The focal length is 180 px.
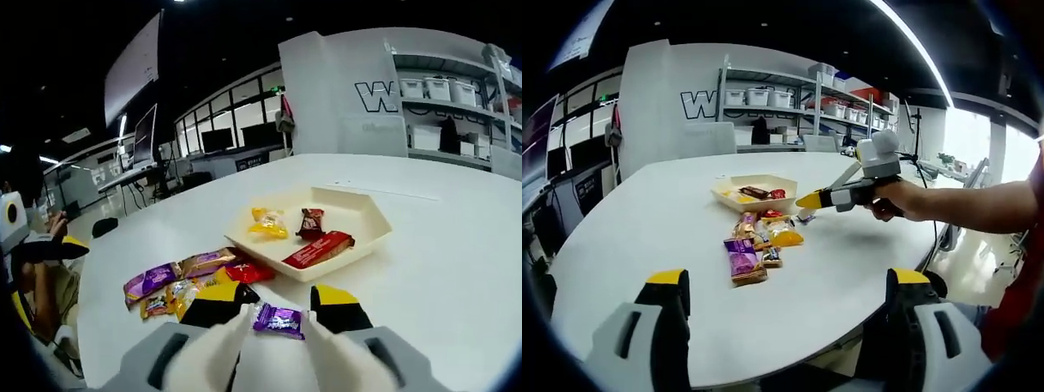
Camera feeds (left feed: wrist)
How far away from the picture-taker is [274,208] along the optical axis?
0.301 m

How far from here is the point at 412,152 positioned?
1.337 m

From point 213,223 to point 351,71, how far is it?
274.6 cm

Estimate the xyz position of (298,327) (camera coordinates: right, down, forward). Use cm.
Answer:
(2.6, 9.6, 10.5)

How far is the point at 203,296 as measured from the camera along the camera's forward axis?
0.079m

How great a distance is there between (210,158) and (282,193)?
2.362 m

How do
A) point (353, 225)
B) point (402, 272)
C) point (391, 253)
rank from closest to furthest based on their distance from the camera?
point (402, 272) < point (391, 253) < point (353, 225)

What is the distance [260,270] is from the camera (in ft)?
0.557

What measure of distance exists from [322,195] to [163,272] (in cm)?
27.9

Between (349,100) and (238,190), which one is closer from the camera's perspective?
(238,190)

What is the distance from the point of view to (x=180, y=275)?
0.586 ft

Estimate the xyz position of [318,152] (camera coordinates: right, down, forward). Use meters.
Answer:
(0.840, -0.654, 2.527)

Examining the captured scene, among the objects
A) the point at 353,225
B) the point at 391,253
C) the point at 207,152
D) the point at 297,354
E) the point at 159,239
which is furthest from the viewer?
the point at 207,152

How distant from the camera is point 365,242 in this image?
0.191 m

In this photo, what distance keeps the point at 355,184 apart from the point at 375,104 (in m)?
2.306

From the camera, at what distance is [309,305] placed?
13.3 cm

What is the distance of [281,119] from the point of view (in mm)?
2514

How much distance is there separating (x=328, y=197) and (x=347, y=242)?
0.134 metres

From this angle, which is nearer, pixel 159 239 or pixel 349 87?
pixel 159 239

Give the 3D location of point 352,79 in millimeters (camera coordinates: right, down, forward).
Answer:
(1247, -1672, 1917)

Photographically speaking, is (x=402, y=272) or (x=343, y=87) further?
(x=343, y=87)

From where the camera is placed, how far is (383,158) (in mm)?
722

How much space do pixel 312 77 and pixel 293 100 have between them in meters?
0.493
